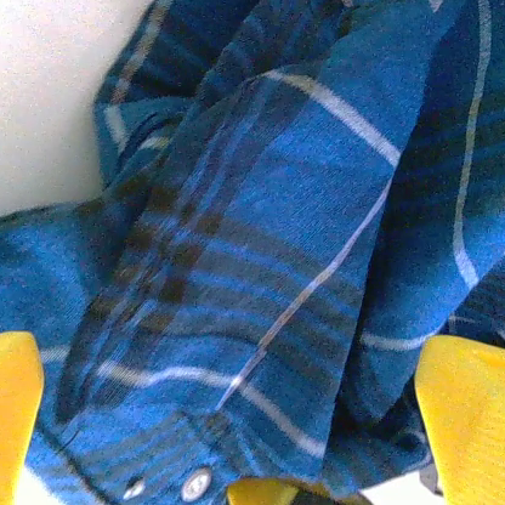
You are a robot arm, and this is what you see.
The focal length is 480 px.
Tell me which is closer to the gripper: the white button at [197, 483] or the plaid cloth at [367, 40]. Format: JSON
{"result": "plaid cloth"}
